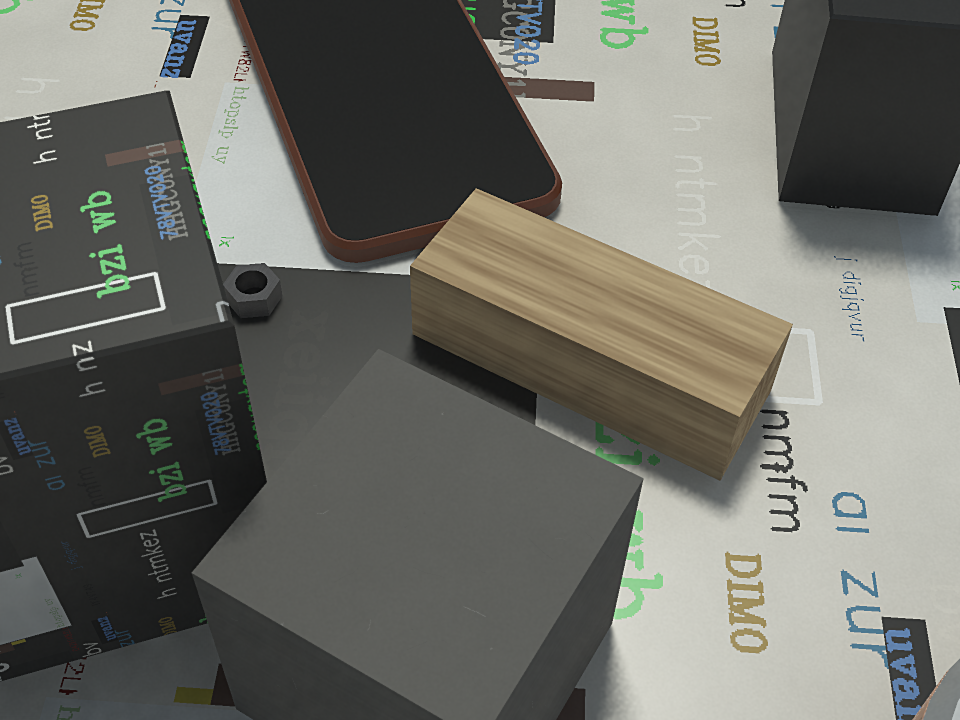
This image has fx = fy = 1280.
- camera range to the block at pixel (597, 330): 299 millimeters.
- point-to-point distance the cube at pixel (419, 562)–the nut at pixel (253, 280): 137 millimeters.
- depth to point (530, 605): 219 millimeters.
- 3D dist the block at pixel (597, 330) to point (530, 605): 96 millimeters.
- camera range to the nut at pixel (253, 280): 338 millimeters.
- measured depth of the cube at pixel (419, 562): 223 millimeters.
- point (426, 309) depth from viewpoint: 320 millimeters.
